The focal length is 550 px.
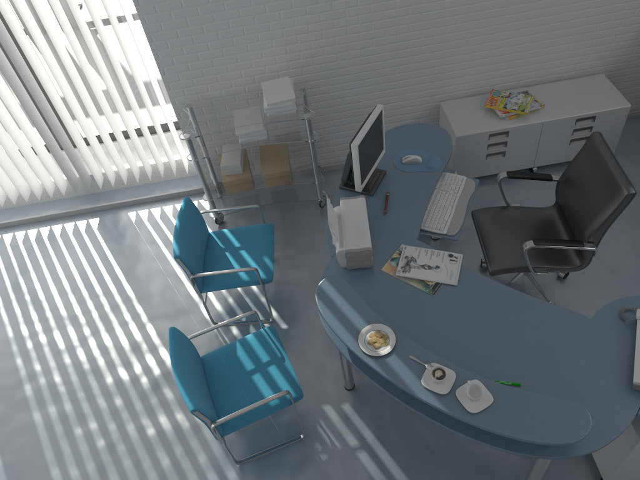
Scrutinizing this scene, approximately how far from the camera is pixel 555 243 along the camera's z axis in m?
2.89

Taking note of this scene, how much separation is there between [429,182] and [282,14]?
145 cm

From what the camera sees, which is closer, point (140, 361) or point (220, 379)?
point (220, 379)

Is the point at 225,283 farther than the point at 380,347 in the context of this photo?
Yes

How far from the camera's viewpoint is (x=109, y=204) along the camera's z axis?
4458 millimetres

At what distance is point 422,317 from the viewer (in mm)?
2578

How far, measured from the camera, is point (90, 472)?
3.06 m

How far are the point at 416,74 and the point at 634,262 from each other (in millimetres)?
1926

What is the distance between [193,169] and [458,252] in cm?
226

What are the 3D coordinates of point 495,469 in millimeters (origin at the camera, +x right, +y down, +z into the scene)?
(894, 1164, 2817)

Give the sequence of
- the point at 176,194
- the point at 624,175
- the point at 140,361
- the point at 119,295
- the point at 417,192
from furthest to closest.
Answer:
the point at 176,194 > the point at 119,295 > the point at 140,361 > the point at 417,192 > the point at 624,175

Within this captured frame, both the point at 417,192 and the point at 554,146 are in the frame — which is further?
the point at 554,146

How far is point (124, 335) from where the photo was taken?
364 centimetres

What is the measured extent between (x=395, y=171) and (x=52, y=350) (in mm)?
2498

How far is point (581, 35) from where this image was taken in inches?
154

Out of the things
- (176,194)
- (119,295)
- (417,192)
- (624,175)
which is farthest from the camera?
(176,194)

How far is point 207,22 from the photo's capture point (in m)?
3.51

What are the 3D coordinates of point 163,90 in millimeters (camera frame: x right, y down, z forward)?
(-1262, -1202, 4469)

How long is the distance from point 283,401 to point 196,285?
36.6 inches

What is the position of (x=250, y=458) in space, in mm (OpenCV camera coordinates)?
(-376, 1179, 2992)

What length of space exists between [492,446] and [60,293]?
3126 mm

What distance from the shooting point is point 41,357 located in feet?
11.8

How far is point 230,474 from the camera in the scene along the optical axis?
117 inches
